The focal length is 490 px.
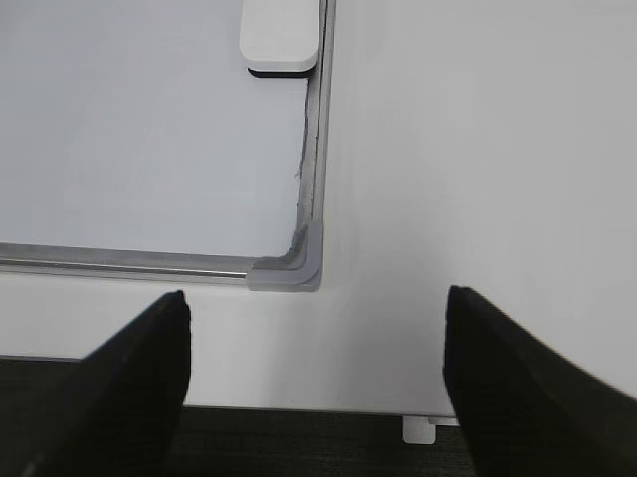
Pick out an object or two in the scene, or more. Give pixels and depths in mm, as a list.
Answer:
- eraser [282,35]: 378 mm

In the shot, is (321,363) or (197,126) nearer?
(321,363)

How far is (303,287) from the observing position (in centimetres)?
31.1

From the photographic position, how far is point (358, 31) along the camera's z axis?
1.375 ft

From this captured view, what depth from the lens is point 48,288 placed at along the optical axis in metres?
0.32

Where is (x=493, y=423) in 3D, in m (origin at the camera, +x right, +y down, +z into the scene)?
(0.033, 0.039, 0.093)

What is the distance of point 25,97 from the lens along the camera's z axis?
15.20 inches

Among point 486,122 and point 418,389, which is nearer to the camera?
point 418,389

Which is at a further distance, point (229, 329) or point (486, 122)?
point (486, 122)

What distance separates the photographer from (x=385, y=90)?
1.282 feet

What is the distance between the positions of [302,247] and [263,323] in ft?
0.18

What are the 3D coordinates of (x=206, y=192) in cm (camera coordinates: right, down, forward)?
(-8.0, -2.0, 34.4)

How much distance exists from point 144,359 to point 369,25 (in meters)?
0.39

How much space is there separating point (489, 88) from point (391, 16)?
0.11 m

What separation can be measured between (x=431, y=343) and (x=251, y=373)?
0.11 metres

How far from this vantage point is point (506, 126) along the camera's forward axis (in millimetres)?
374

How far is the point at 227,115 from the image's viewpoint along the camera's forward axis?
14.63 inches

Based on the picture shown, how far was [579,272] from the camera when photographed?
321 millimetres
